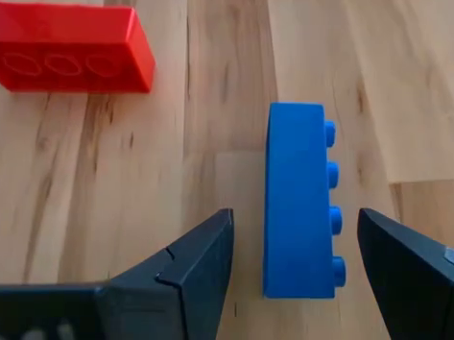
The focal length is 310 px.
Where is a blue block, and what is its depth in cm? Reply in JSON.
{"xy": [303, 269], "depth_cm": 9.1}
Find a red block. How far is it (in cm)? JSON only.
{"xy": [54, 47], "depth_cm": 11.9}
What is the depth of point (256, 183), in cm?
13.3
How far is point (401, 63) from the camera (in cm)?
16.4
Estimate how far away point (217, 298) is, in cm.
8.4
